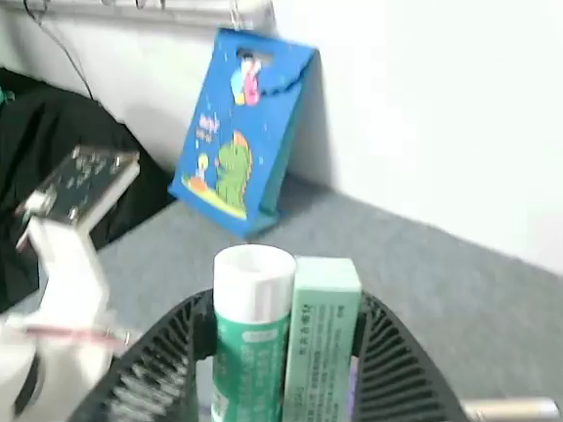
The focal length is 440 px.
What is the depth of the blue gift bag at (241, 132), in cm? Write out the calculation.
Physical span ≈ 27.0 cm
Edges: (218, 222), (267, 36)
Span in the image = sqrt((267 - 218)^2 + (222 - 36)^2) = 192 px
Depth = focal length * physical span / span in the image = 440 * 27.0 / 192 = 61.9 cm
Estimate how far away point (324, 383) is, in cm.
12.5
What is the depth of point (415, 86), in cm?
49.8
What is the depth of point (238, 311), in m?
0.115
